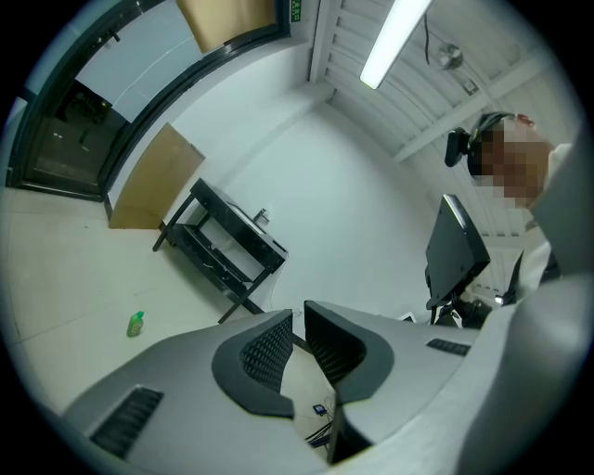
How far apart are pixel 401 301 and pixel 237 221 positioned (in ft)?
7.342

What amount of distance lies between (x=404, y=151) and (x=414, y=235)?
109.4 cm

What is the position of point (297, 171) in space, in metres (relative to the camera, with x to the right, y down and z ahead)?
(-0.006, -0.726, 1.505)

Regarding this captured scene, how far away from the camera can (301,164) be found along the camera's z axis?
150.6cm

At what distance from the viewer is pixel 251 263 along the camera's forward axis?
1492 millimetres

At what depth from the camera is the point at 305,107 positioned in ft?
4.431

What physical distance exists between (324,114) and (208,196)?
1759 millimetres

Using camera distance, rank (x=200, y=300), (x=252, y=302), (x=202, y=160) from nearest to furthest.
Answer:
(x=200, y=300), (x=202, y=160), (x=252, y=302)

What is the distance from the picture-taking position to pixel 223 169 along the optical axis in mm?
1272

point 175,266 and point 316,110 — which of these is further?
point 316,110

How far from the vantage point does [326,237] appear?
1.521 metres

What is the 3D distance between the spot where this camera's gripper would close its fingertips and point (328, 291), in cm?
158.1

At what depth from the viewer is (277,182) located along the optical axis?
1499mm

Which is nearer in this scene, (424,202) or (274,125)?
(274,125)

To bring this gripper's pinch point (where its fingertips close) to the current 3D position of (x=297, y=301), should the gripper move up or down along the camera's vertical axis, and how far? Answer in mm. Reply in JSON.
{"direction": "down", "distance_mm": 707}

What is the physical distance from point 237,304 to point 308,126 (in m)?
2.094

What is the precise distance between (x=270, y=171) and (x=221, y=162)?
1.780 feet

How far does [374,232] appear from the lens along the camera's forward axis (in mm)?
1542

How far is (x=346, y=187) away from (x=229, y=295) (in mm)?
1603

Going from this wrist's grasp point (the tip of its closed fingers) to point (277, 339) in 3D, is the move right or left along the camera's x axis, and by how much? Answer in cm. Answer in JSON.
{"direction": "left", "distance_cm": 2.2}

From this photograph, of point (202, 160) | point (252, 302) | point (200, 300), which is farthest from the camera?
point (252, 302)

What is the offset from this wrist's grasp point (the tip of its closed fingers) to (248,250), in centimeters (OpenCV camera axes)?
(-37.8, 5.8, 89.5)

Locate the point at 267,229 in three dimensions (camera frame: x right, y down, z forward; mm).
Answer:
(-329, -60, 1502)

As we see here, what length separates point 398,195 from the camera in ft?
5.101

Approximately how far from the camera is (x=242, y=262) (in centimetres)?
148.2

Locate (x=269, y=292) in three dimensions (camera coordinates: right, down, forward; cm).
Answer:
(-32.2, 65.6, 150.5)

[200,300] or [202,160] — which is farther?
[202,160]
